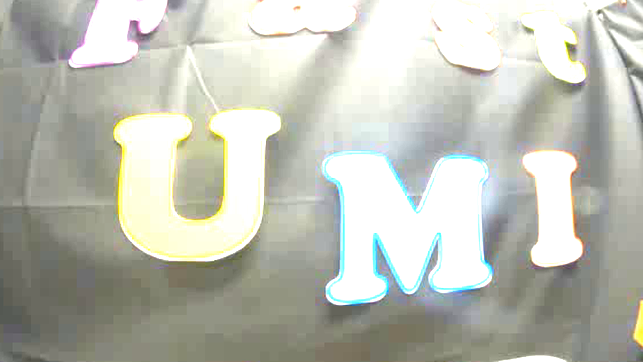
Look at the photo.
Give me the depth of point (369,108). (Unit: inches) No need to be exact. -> Depth: 25 inches.
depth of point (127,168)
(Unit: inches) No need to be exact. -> 25 inches from the camera.
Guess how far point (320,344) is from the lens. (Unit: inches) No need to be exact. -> 23 inches from the camera.
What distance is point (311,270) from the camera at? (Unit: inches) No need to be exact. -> It's roughly 24 inches from the lens.
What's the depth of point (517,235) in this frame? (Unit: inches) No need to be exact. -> 24 inches, roughly.
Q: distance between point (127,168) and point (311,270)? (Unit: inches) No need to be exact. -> About 16 inches, straight-line.
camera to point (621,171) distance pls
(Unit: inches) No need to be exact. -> Close to 23 inches.
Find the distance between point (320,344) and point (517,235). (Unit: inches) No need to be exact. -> It comes to 17 inches.
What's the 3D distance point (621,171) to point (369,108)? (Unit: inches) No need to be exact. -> Somewhere around 22 inches.
